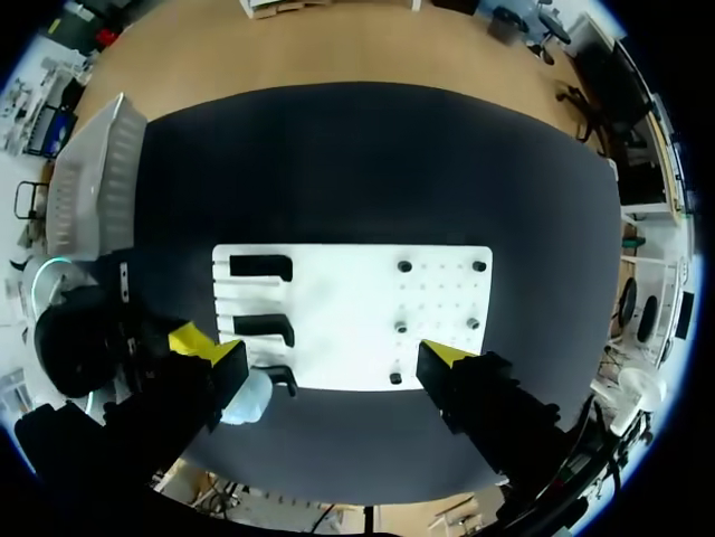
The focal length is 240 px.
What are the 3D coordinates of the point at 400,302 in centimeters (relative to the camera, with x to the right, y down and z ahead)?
(5.6, 4.0, 22.2)

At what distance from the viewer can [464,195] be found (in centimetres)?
21.5

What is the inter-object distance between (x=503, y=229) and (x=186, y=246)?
36.2 centimetres

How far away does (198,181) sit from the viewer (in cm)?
23.0

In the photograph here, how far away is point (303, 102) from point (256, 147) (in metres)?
0.073

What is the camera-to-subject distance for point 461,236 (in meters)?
0.218

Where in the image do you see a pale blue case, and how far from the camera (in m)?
(248, 398), 0.106 m

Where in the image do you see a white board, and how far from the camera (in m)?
(359,298), 0.224 m

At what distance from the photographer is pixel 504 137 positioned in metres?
0.205

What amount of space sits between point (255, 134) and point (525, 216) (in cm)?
32.2

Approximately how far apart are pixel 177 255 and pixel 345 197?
212 mm

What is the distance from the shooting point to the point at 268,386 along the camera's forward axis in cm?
12.4

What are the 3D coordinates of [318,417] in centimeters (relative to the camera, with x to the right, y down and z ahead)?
(-2.9, 19.2, 24.4)

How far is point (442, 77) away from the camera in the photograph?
20.4cm

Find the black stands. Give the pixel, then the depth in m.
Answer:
(259,326), 0.208 m

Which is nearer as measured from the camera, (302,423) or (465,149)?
(465,149)

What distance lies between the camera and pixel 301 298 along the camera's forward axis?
22.7 cm

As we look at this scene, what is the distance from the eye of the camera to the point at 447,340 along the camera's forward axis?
0.222m

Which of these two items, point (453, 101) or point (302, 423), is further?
point (302, 423)
